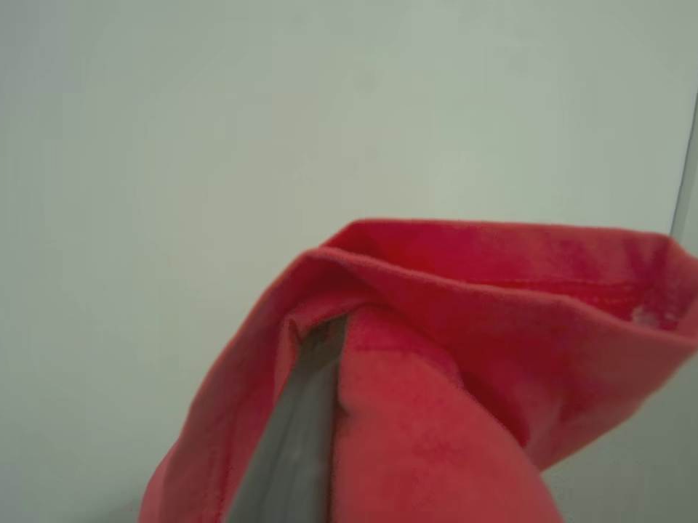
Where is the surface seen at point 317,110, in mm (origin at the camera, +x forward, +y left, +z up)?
(383, 32, 155)

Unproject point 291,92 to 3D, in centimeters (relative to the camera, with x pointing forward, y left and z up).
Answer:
(37.1, 5.6, 16.8)

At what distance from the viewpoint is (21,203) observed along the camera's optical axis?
306mm

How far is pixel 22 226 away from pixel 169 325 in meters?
0.147

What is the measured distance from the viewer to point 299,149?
38.7cm

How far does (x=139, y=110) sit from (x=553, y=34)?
0.572 metres

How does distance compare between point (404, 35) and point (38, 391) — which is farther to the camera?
point (404, 35)

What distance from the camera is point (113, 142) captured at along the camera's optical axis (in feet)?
1.059

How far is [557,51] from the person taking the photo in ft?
1.806

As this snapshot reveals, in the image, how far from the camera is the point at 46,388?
0.339 m

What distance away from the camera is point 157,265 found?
359mm

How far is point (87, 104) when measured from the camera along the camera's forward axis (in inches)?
12.20

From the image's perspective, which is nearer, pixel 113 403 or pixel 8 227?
pixel 8 227

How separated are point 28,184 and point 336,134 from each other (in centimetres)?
27.8

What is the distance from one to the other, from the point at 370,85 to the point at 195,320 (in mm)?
313

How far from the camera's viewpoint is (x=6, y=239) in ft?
1.003

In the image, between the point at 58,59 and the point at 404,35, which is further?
the point at 404,35

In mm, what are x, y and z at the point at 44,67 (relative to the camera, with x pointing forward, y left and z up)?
(293, 240, 153)

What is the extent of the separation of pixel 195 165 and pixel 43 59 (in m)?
0.132

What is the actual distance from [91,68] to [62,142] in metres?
0.065

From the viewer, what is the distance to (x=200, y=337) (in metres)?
0.390
